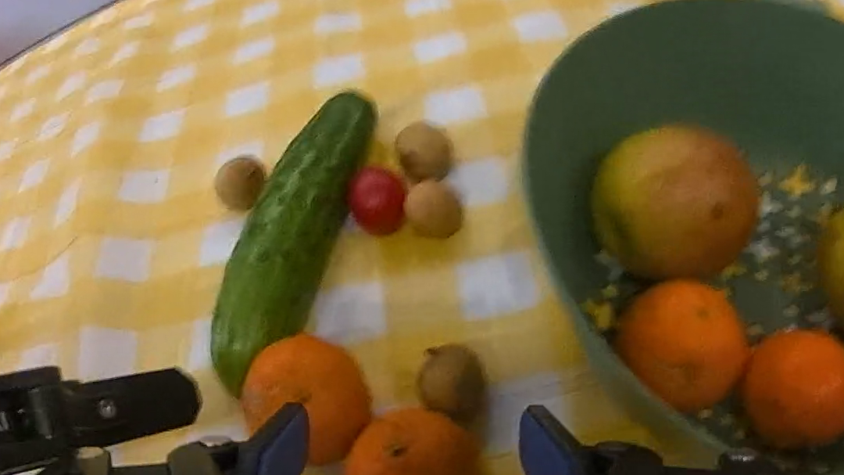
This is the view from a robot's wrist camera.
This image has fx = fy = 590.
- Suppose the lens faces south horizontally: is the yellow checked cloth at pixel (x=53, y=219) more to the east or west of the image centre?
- East
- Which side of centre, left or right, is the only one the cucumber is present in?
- Left
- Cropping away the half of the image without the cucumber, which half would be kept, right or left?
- Left
